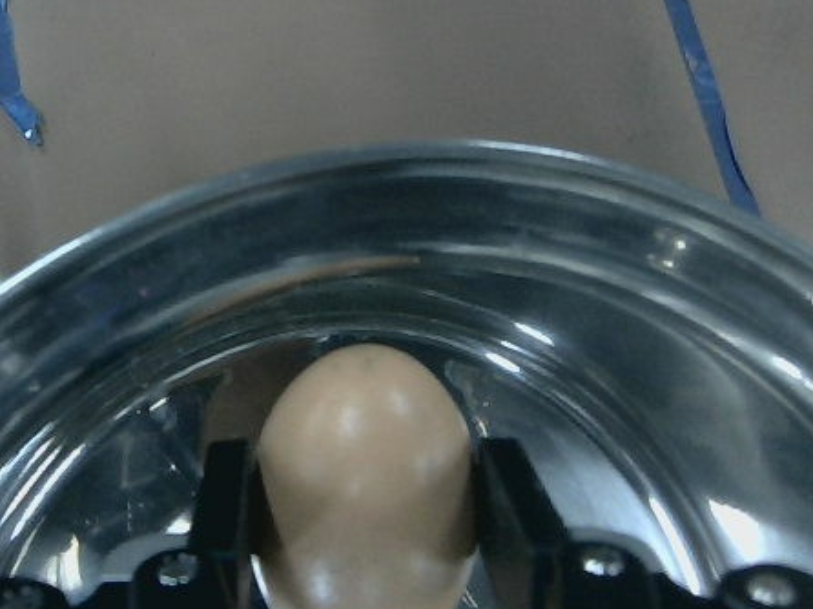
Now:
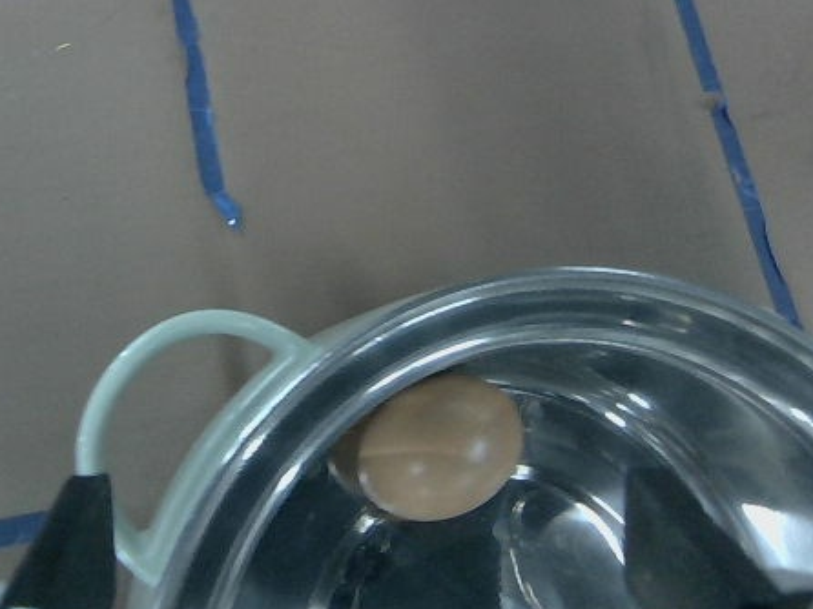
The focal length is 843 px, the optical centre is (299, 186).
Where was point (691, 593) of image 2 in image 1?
on the gripper
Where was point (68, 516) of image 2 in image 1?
on the gripper
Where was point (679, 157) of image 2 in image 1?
[618, 38]
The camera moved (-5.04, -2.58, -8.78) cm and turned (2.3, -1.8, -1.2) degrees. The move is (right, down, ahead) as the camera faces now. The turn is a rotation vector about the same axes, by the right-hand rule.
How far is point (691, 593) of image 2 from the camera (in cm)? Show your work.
Same point in image 1: it moves with the camera, so can't triangulate
Depth by eye ≈ 12.0 cm
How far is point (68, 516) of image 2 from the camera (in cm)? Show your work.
Same point in image 1: it moves with the camera, so can't triangulate
Depth by eye ≈ 13.0 cm
